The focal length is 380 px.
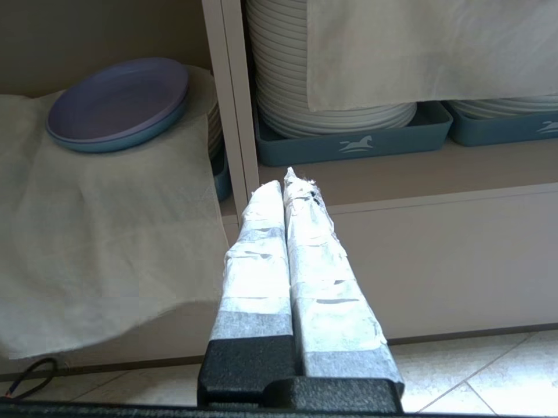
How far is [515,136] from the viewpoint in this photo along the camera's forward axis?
1.710 feet

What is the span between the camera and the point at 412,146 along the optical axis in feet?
1.68

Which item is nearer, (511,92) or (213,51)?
(213,51)

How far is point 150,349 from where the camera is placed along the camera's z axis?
0.65m

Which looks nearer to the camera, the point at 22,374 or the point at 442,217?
the point at 442,217

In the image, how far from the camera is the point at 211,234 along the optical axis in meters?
0.46

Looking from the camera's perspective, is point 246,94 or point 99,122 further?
point 99,122

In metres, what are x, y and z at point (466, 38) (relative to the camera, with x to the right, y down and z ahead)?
(0.203, -0.187, 0.423)

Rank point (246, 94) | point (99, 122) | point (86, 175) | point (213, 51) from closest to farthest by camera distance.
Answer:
point (213, 51), point (246, 94), point (86, 175), point (99, 122)

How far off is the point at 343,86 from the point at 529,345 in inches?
23.47

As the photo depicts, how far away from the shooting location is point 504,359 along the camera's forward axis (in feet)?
2.24

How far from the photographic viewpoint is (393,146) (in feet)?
1.67

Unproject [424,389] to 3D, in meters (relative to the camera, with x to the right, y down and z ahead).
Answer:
(0.247, 0.309, 0.653)

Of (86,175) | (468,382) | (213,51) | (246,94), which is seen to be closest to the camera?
(213,51)

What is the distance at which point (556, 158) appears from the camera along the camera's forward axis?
1.653ft

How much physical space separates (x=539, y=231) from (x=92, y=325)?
2.025ft

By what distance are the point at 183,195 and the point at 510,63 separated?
1.338 ft

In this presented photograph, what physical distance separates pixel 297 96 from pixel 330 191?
124 millimetres

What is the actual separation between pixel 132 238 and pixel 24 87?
1.347 feet

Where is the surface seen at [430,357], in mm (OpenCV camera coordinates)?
(271, 267, 690)

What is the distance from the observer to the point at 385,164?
506 millimetres

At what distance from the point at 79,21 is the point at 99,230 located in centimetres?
36.6

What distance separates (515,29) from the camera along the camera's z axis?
0.42 m
